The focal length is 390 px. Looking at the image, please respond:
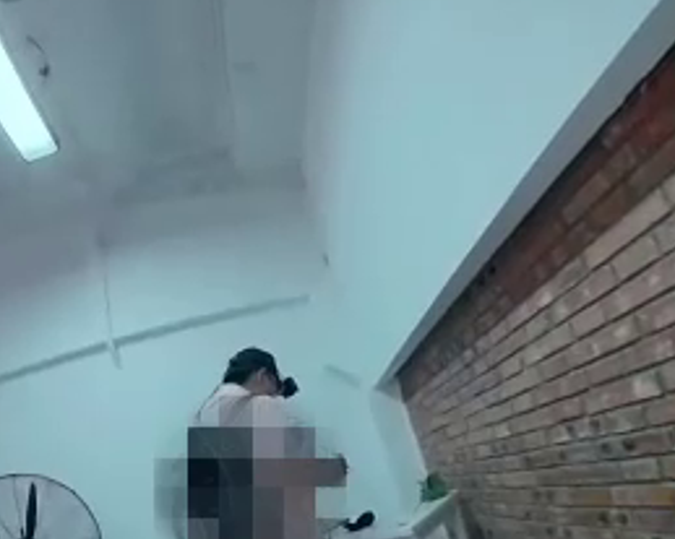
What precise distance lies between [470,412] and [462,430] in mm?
140

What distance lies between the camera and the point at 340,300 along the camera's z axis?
8.411ft

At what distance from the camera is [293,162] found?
117.16 inches

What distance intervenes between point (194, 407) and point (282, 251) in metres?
1.156

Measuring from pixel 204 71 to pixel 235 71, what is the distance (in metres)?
0.177

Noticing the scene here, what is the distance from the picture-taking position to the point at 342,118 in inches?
74.05

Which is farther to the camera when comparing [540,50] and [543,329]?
[543,329]

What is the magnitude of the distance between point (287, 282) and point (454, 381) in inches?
56.57

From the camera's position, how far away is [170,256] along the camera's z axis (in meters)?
2.645

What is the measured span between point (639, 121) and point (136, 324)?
2.582 meters

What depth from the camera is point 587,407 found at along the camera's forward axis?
2.516 feet

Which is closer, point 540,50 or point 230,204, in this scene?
point 540,50

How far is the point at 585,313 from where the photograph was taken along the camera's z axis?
0.777m

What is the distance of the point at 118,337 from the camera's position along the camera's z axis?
7.665ft

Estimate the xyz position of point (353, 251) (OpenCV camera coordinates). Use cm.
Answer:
(7.9, -9.5, 208.6)

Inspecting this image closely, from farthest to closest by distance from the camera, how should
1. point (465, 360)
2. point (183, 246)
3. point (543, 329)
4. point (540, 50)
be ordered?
point (183, 246)
point (465, 360)
point (543, 329)
point (540, 50)

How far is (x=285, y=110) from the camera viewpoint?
256.5 centimetres

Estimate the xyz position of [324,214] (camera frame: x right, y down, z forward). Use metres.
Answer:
(-0.083, -0.345, 2.596)

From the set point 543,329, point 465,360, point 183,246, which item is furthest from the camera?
point 183,246

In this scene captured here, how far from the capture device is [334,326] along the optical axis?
8.131ft

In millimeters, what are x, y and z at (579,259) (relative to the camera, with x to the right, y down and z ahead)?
(523, -50, 789)

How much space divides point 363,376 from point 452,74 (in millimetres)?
1729
